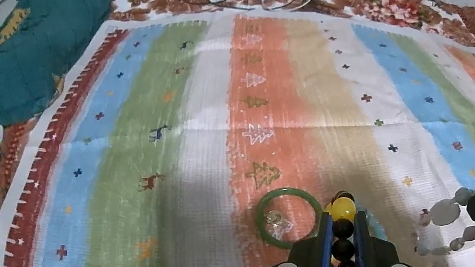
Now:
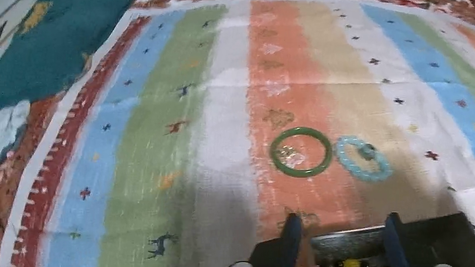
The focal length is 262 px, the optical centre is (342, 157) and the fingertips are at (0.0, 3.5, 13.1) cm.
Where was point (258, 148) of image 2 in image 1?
[241, 212]
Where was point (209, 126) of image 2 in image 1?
[186, 183]
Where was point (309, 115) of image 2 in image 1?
[296, 170]
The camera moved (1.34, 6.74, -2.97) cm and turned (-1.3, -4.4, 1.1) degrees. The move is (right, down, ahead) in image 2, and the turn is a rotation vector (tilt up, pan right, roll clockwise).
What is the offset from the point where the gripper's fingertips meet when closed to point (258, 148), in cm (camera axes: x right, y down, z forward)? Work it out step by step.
Match in image 1: (241, 212)
Lens distortion: too large to triangulate
Estimated depth: about 30.4 cm
Right of the camera: about -10.1 cm
Down from the camera: about -1.2 cm
Offset = (right, down, depth) - fingertips = (-10.1, -1.2, 30.4) - (0.0, 3.5, 13.1) = (-10.1, -4.7, 17.3) cm
Would closing now pinch that exact spot? no
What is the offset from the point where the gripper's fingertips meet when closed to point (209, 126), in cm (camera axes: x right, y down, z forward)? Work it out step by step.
Match in image 1: (186, 183)
Lens distortion: too large to triangulate
Estimated depth: about 30.9 cm
Right of the camera: about -17.3 cm
Down from the camera: about -4.1 cm
Offset = (right, down, depth) - fingertips = (-17.3, -4.1, 30.9) - (0.0, 3.5, 13.1) = (-17.3, -7.6, 17.8) cm
Would closing now pinch that exact spot? no
